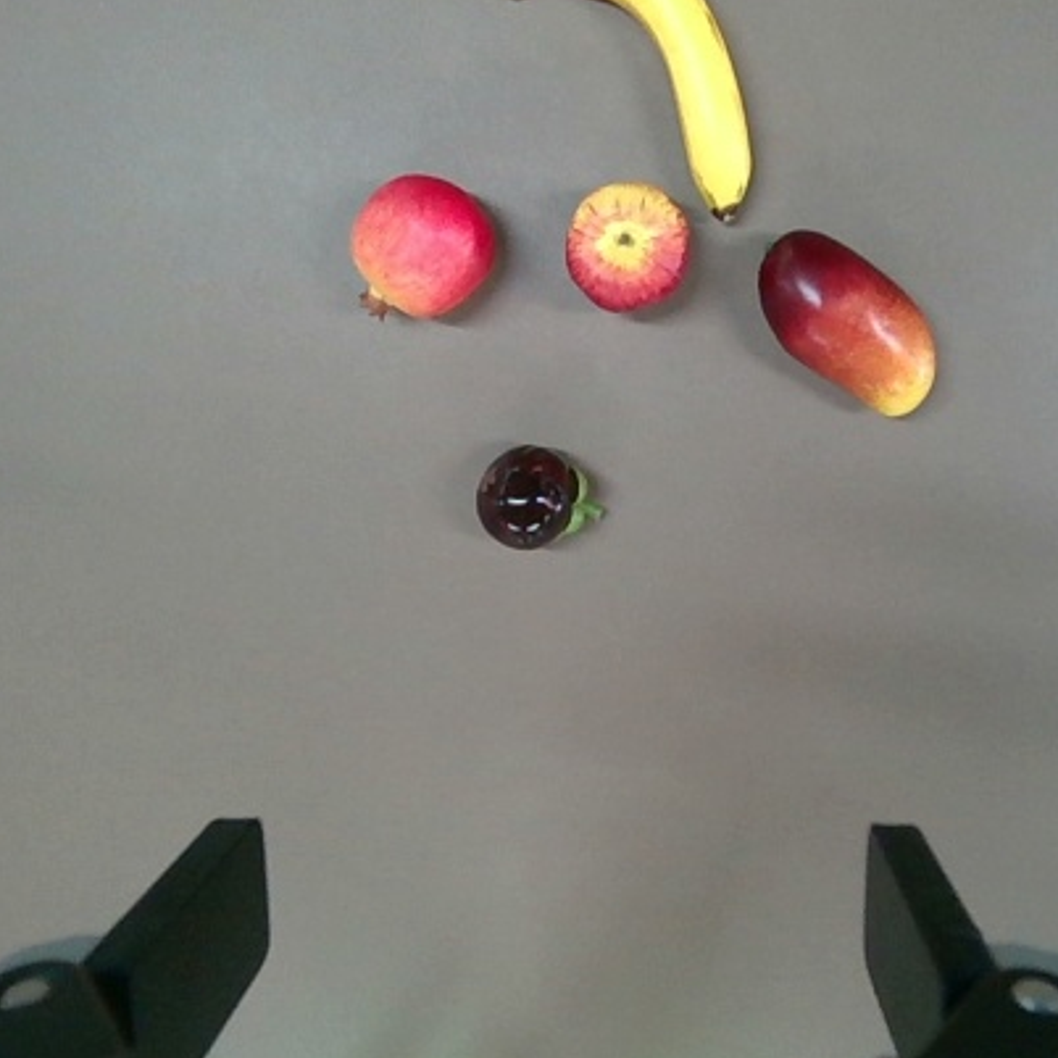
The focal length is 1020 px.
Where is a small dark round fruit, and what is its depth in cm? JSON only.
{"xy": [527, 498], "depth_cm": 59.3}
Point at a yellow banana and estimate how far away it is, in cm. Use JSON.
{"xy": [669, 38], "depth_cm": 55.8}
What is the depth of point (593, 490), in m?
0.642
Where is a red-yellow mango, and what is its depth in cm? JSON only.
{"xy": [848, 325], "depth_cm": 56.1}
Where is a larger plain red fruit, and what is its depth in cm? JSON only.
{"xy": [427, 246], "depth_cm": 55.9}
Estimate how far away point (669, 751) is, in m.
0.667
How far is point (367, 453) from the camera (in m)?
0.648
